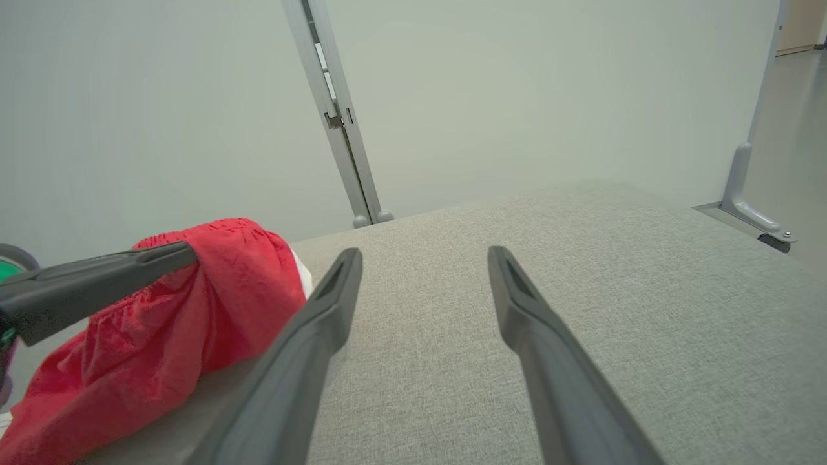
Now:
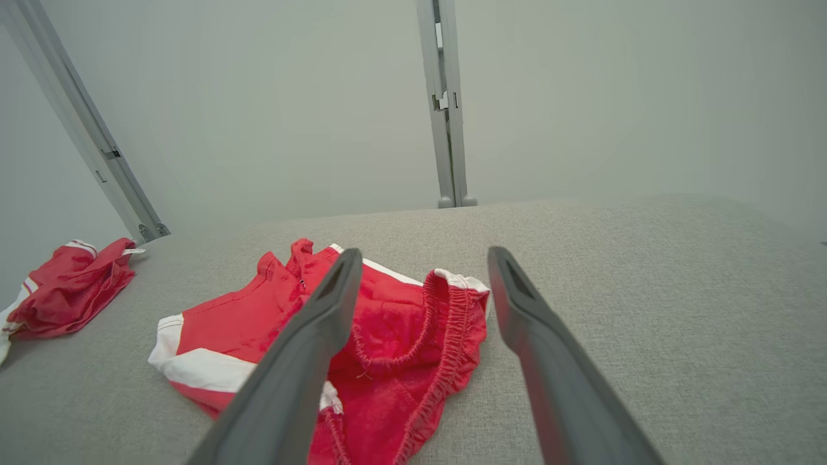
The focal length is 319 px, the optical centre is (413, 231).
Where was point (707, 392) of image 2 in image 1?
hidden
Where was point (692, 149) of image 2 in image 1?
[577, 138]
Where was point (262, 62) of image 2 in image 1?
[125, 98]
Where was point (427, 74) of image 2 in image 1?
[315, 93]
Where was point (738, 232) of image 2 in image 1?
[618, 211]
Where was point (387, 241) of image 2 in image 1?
hidden
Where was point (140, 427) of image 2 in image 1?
out of view
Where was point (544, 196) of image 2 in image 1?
[455, 201]
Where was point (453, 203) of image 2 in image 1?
[369, 220]
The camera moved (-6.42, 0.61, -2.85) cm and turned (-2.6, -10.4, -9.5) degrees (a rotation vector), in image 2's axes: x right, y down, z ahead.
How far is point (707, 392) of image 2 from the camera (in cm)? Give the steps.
Match in image 1: hidden, so can't triangulate
Estimated depth ≈ 20.7 cm
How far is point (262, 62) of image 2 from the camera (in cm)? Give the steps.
Match in image 1: (125, 98)
Lens distortion: too large to triangulate
Estimated depth ≈ 76.7 cm
